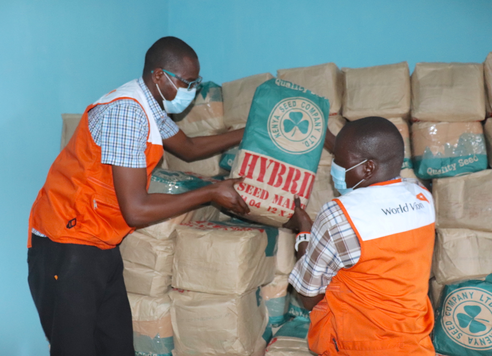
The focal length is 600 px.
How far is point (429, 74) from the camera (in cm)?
202.6
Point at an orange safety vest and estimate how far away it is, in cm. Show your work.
Pixel: (89, 184)
Opposite edges: (58, 242), (141, 88)
Apparent span = √((141 − 58)² + (242 − 88)²) = 175 px
True span ≈ 49.8 cm
Distance from the camera = focal length × true span ÷ apparent span = 600 × 49.8 ÷ 175 = 170.7 cm
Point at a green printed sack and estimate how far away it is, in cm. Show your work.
Pixel: (281, 149)
Opposite edges: (265, 223), (294, 84)
Apparent span = √((294 − 265)² + (223 − 84)²) = 142 px
True span ≈ 44.9 cm
Distance from the camera = focal length × true span ÷ apparent span = 600 × 44.9 ÷ 142 = 189.7 cm
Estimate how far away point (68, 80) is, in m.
2.116
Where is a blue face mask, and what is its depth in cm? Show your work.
Pixel: (178, 98)
Opposite edges: (162, 102), (195, 93)
Apparent span = √((195 − 162)² + (102 − 93)²) = 34 px
True span ≈ 10.8 cm
Distance from the camera = focal length × true span ÷ apparent span = 600 × 10.8 ÷ 34 = 190.6 cm
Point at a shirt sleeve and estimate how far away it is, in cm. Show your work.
Pixel: (325, 252)
Opposite edges: (304, 294), (344, 215)
Apparent span = √((344 − 304)² + (294 − 215)²) = 89 px
True span ≈ 22.1 cm
Distance from the camera = focal length × true span ÷ apparent span = 600 × 22.1 ÷ 89 = 149.0 cm
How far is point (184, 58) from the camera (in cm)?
181.7
